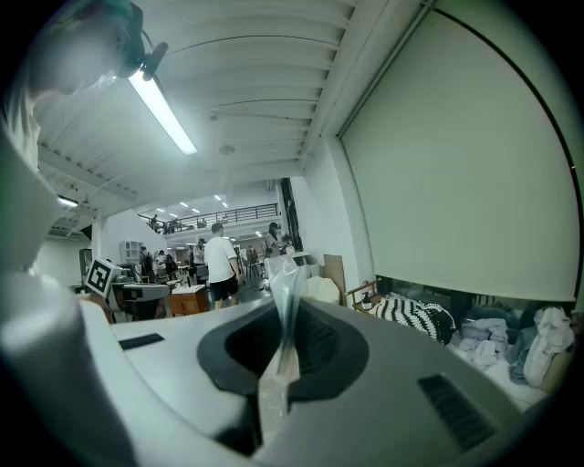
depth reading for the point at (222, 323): 6 centimetres
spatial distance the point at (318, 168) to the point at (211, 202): 400 centimetres
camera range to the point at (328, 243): 222 centimetres
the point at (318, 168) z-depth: 206 centimetres
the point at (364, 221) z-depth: 152 centimetres
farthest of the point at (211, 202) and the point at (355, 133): the point at (211, 202)
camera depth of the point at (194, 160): 194 centimetres
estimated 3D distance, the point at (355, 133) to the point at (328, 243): 162 centimetres
